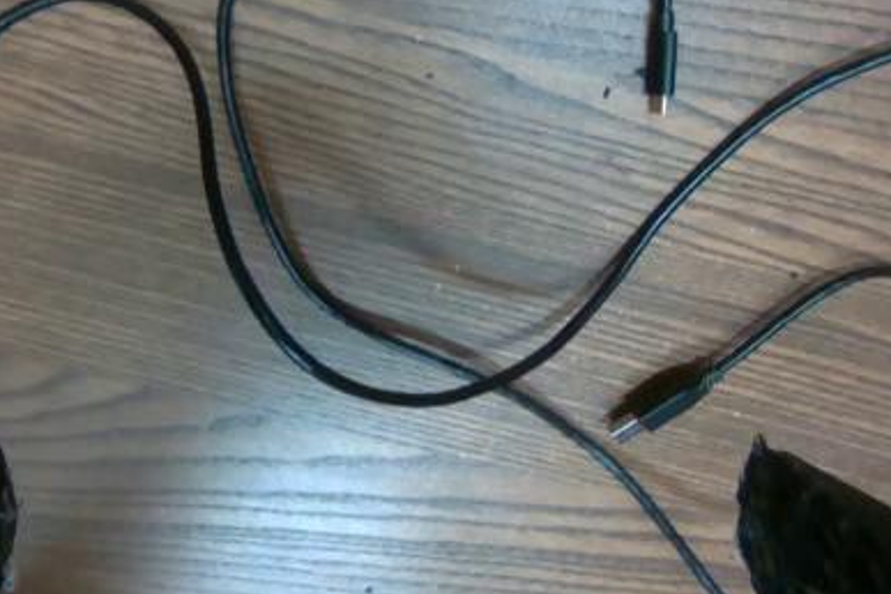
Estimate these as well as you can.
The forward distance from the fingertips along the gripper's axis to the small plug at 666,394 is 16.3 cm.
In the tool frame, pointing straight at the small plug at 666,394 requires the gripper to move down.
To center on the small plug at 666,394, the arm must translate right.
